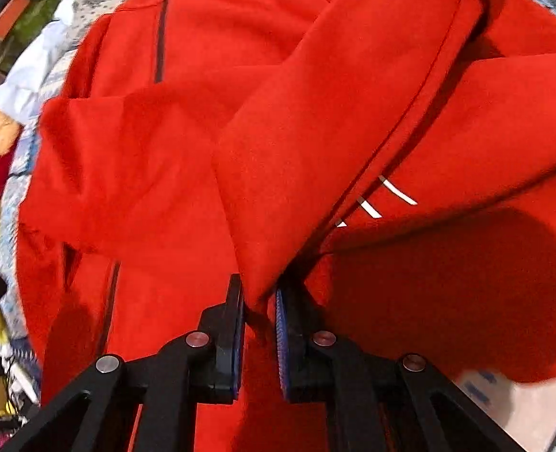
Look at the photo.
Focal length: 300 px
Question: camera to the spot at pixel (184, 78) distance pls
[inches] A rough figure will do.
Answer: 8

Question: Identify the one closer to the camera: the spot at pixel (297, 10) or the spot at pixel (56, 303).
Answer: spot at pixel (297, 10)

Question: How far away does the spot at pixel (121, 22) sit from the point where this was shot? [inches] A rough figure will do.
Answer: 9

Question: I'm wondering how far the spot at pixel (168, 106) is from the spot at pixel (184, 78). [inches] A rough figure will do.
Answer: 1

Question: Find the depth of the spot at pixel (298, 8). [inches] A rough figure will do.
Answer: 6

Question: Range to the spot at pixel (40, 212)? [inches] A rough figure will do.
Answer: 11

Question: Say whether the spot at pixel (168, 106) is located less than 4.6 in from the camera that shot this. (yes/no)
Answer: no

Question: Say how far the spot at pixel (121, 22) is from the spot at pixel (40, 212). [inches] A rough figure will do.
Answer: 10

